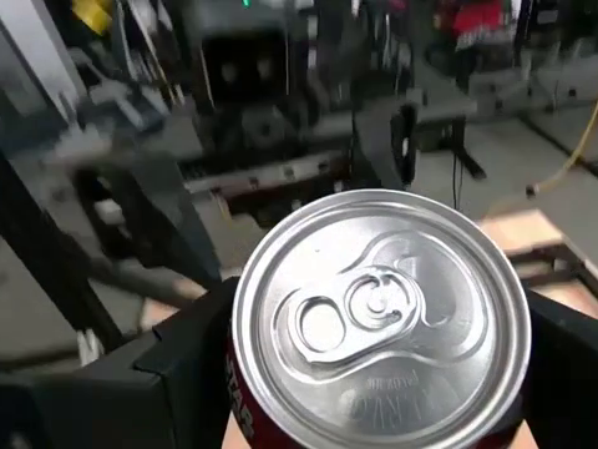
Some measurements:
Input: How much more distant than the point at (262,266) is the point at (419,182)? Report lengths in meters. A rough figure will do. Tell me briefly.
Output: The point at (419,182) sits 2.3 meters further back.
Input: How much more distant than the point at (231,182) is the point at (456,195)? Report lengths in meters. A rough figure will do. Tell me briefly.
Output: The point at (456,195) sits 2.0 meters further back.
Input: How much more distant than the point at (492,331) is the point at (36,314)? Report lengths in meters. A rough figure will do. Tell me briefly.
Output: The point at (36,314) sits 1.9 meters further back.
Input: What's the z-distance of the point at (47,33) from the camera? Report lengths in meters. A rough figure will do. Tell me briefly.
Output: Maybe 2.8 meters.
Input: Distance, the point at (456,195) to the point at (47,33)? Report lengths in meters. A rough figure will do. Tell me briefly.
Output: Somewhere around 2.8 meters.
Input: What's the as-the-crow-flies distance from the point at (262,266) to the point at (419,182)? Report lengths in meters. A rough figure will do. Tell me briefly.
Output: Estimated: 2.4 meters.
